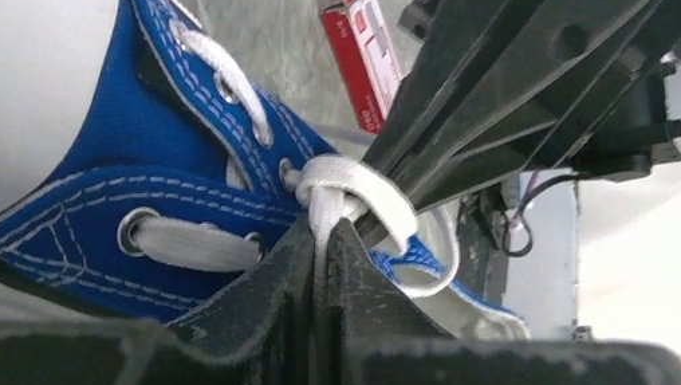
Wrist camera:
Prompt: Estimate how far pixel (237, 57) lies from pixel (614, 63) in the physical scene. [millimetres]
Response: 130

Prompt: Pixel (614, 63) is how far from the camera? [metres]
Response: 0.167

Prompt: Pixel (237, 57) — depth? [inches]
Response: 8.5

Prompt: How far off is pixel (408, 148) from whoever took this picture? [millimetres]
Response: 154

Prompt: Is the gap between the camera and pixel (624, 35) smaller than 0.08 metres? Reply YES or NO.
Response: NO

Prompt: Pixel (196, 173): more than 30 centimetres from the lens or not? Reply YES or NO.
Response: NO

